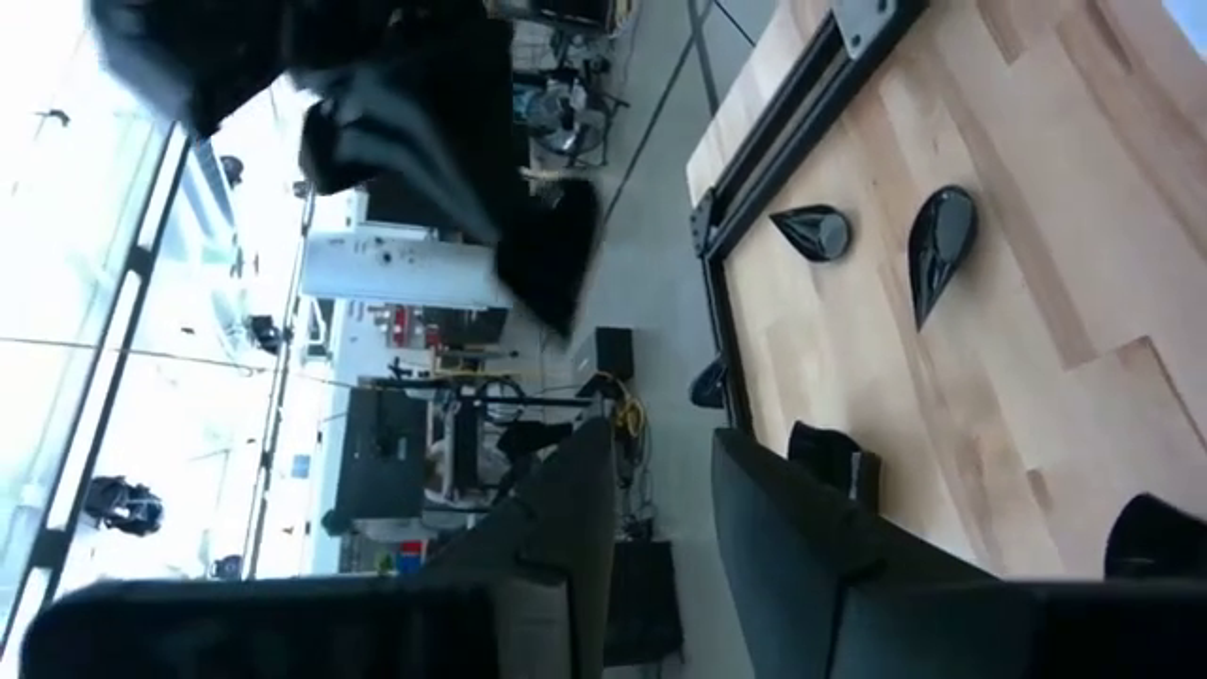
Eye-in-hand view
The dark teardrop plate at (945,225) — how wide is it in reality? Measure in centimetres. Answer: 3.7
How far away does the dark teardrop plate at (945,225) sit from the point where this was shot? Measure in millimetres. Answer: 397
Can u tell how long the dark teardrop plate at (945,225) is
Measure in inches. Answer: 2.8
